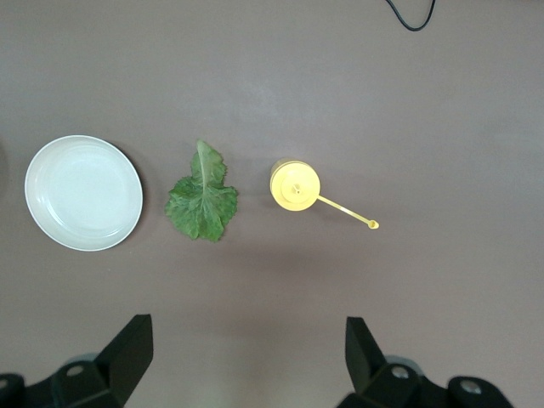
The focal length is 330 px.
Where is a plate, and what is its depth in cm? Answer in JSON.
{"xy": [83, 195], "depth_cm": 57.1}
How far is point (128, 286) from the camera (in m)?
0.605
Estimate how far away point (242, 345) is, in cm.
62.7
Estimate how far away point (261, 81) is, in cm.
54.7
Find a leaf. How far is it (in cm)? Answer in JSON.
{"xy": [201, 206], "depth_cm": 56.3}
